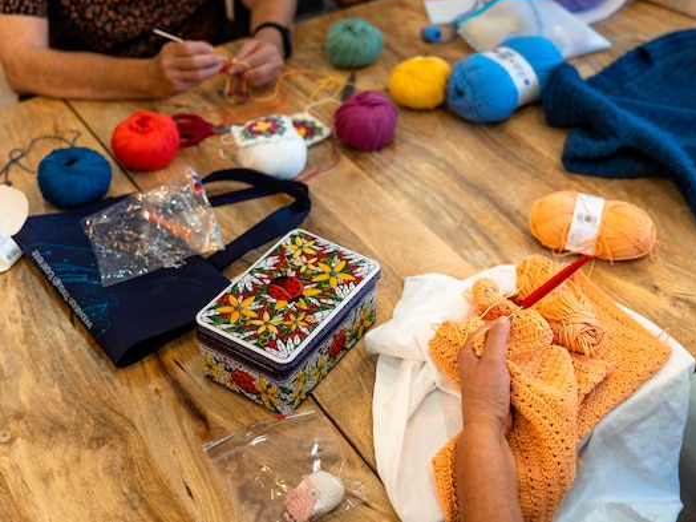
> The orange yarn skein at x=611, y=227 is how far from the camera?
1.46 metres.
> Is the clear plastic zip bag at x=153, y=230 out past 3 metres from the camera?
No.
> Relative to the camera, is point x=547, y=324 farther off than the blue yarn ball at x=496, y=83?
No.
